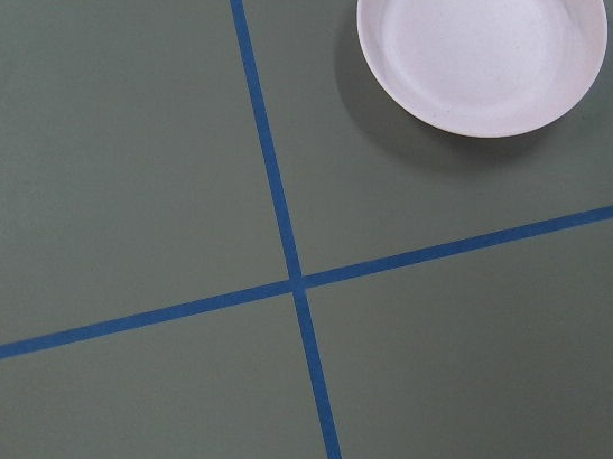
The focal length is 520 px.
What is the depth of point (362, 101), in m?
0.429
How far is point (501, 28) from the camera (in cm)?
43.5
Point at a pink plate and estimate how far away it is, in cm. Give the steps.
Pixel: (488, 52)
Edges: (364, 52), (604, 52)
Apparent size = 604 − 364 = 240 px
Actual size ≈ 19.0 cm
Depth = focal length × actual size ÷ apparent size = 520 × 19.0 ÷ 240 = 41.2 cm
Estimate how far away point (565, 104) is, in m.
0.405
